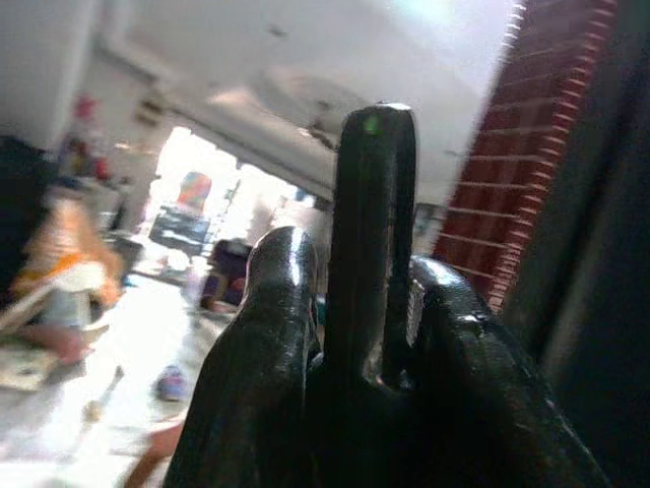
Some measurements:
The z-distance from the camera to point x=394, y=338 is seven centimetres.
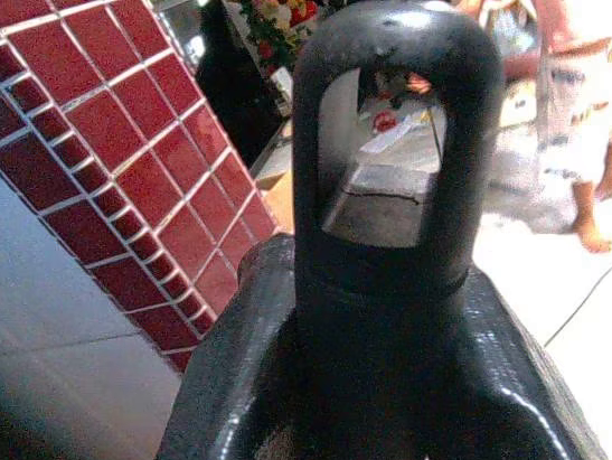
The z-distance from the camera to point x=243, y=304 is seven centimetres.
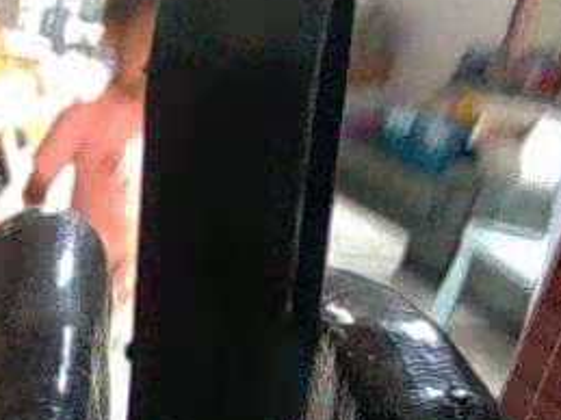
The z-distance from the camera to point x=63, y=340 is seven centimetres.
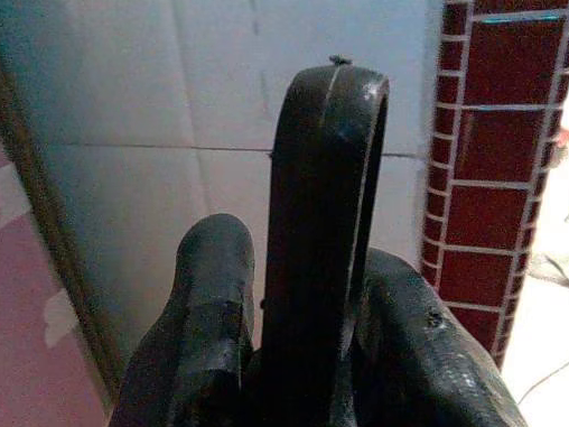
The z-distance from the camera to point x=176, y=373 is six centimetres.
